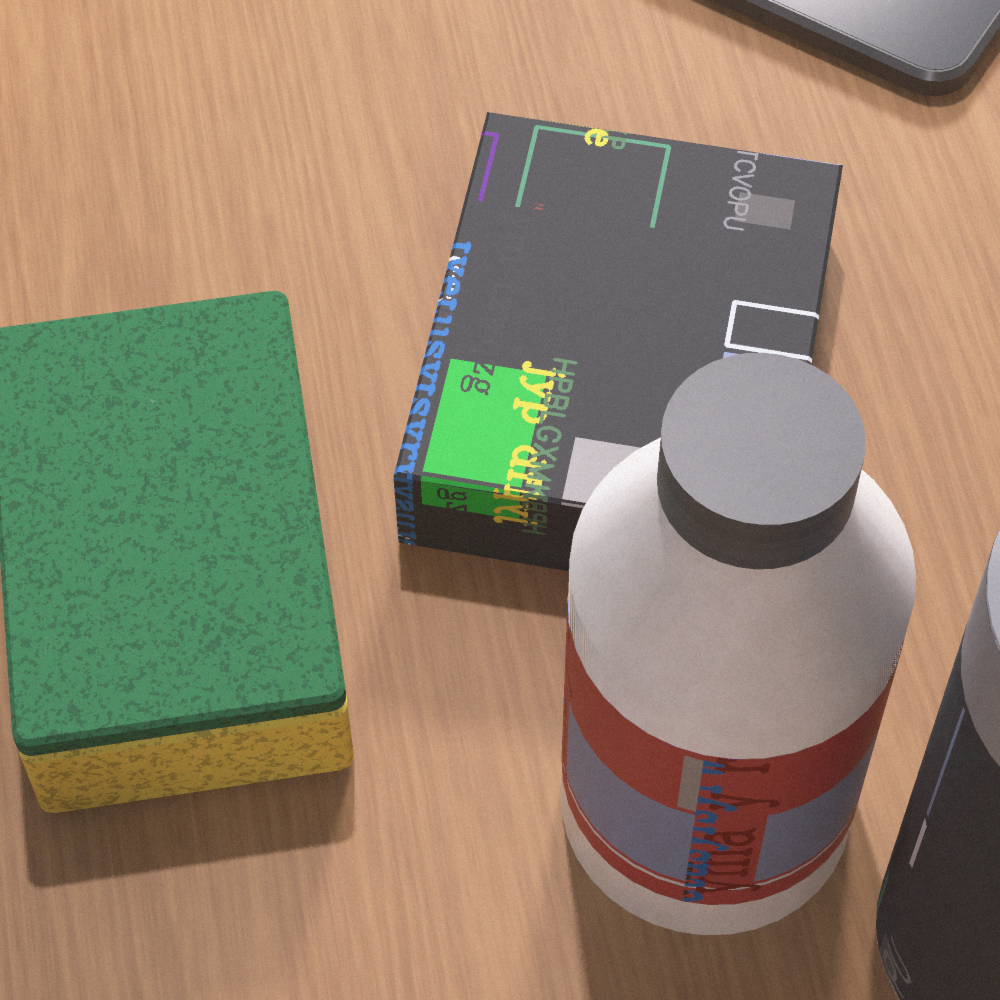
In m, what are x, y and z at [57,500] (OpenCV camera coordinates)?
(-0.084, 0.000, 0.472)

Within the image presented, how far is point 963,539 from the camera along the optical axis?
0.50 metres

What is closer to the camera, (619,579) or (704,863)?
(619,579)

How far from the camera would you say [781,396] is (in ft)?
1.21

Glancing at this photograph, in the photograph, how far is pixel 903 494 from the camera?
0.51 meters

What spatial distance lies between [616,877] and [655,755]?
0.06 m

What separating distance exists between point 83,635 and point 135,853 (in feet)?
0.14

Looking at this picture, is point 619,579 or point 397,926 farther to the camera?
point 397,926

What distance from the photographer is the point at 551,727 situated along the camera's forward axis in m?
0.48

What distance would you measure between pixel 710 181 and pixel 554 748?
124 mm

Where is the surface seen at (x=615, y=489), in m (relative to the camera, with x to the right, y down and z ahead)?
(0.018, -0.002, 0.396)

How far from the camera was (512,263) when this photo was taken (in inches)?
19.97

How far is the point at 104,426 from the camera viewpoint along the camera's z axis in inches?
18.93

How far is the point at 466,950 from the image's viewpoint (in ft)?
1.51

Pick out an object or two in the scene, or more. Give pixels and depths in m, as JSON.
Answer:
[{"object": "box", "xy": [594, 318], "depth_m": 0.500}, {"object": "bottle", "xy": [730, 649], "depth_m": 0.379}]

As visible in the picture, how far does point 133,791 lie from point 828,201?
0.18 m

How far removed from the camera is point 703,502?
36.0cm

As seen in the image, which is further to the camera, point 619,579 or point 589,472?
point 589,472
